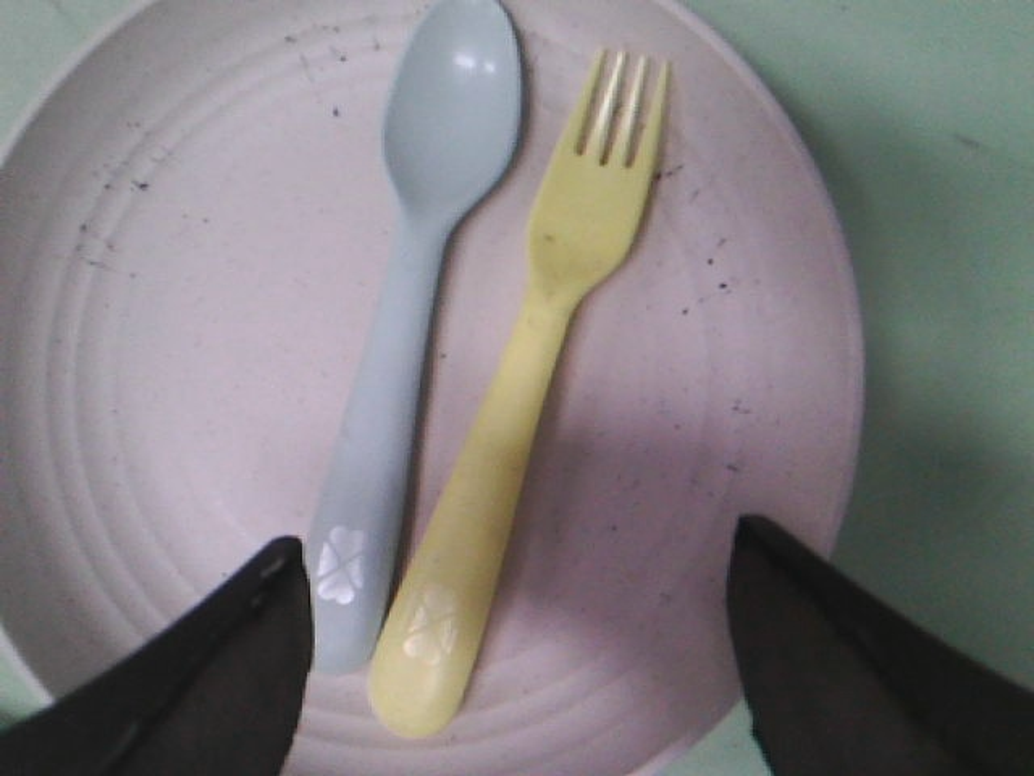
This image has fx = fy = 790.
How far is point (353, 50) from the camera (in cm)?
19.6
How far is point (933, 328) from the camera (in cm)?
18.6
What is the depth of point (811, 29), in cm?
19.4
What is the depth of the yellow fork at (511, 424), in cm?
17.7
